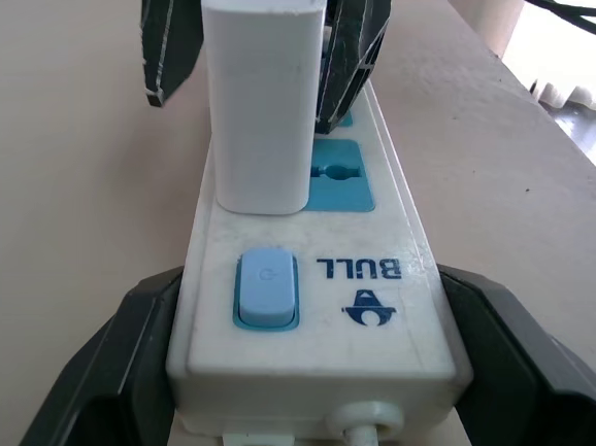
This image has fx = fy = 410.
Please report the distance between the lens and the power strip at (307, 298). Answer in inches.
3.4 inches or so.
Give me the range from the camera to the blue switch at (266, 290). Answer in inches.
About 3.2 inches from the camera.
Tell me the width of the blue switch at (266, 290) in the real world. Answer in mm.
The blue switch at (266, 290): about 12 millimeters.
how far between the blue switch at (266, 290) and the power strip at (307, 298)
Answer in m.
0.009 meters or so.
